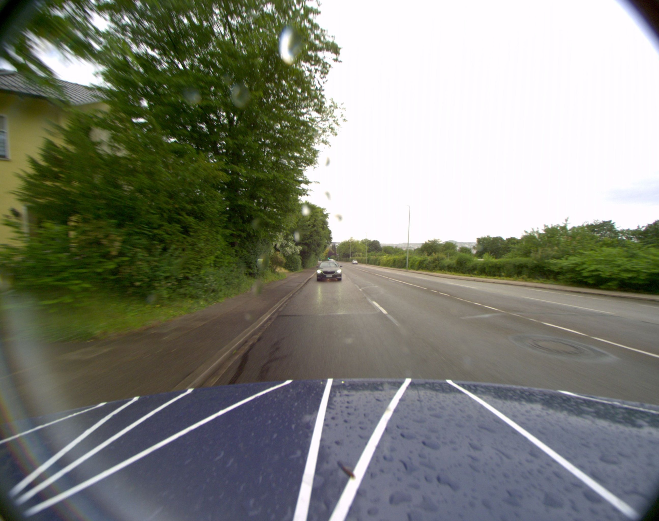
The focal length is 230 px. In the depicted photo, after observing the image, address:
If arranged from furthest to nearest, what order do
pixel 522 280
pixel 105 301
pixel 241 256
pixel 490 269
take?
pixel 490 269 → pixel 522 280 → pixel 241 256 → pixel 105 301

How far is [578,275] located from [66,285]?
856 inches

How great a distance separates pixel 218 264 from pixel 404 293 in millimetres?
7276

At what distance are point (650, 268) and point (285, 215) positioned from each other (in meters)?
17.1

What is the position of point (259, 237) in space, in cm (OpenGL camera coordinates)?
(-330, 117, -1071)

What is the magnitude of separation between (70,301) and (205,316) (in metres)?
2.53

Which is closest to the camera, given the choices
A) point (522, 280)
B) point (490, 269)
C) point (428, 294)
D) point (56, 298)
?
point (56, 298)

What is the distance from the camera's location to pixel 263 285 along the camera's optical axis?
523 inches

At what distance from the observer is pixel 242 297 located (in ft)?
31.0

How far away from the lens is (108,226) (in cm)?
514

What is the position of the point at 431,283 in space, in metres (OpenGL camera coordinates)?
(5.52, -1.14, -12.72)

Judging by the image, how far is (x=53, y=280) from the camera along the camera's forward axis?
4749 mm

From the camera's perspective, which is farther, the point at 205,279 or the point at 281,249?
the point at 281,249

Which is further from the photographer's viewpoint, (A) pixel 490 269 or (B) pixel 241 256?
(A) pixel 490 269

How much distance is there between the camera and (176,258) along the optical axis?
594 centimetres

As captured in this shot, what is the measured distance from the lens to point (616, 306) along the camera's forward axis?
753cm

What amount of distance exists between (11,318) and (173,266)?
2651 mm

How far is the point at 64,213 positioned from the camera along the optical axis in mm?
5153

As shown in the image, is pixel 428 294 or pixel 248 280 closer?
pixel 428 294

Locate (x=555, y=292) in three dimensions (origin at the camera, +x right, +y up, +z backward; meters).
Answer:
(10.46, -1.38, -10.77)

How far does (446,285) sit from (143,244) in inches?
488

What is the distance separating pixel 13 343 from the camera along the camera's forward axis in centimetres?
379

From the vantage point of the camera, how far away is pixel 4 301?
4.37m
